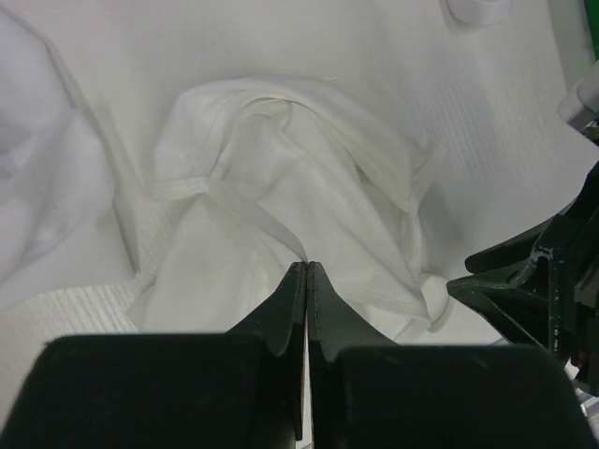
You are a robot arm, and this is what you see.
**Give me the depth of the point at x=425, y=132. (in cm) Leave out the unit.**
26.2

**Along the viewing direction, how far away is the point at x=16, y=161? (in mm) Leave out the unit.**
176

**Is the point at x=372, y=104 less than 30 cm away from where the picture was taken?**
yep

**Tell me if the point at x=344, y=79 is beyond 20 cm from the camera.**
yep

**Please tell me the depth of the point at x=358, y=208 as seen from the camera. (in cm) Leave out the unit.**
19.7

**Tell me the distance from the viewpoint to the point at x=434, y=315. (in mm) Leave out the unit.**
281

